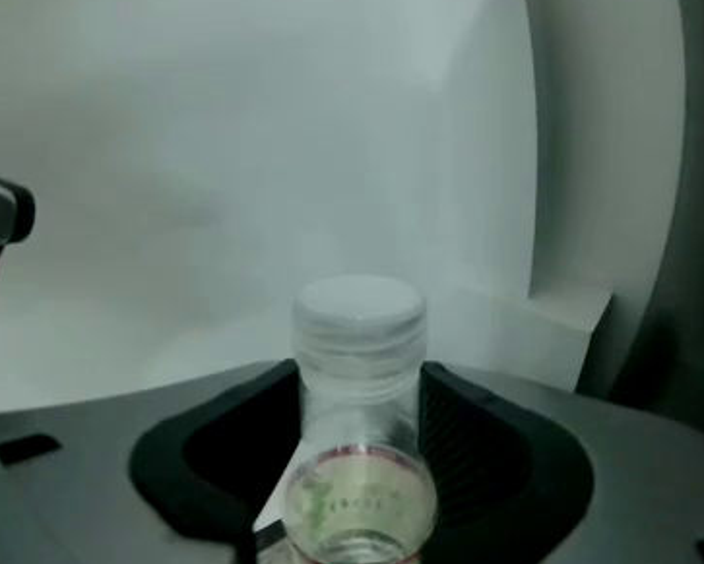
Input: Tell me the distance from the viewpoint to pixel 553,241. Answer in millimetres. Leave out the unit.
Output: 396
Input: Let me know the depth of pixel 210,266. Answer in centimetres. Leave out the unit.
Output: 28.2
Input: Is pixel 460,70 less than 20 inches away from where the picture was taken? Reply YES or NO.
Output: YES.
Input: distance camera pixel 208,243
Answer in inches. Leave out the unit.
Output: 10.8
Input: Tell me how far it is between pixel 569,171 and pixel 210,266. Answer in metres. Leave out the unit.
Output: 0.470
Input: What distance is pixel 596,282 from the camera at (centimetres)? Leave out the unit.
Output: 37.0
